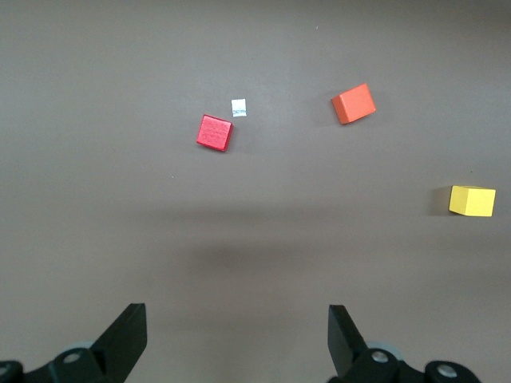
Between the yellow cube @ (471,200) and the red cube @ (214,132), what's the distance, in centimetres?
46 centimetres.
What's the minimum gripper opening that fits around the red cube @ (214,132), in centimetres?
5 centimetres.
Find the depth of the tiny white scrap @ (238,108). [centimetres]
55 centimetres.
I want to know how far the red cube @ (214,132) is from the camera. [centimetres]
52 centimetres.
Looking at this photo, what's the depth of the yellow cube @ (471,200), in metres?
0.54 metres.
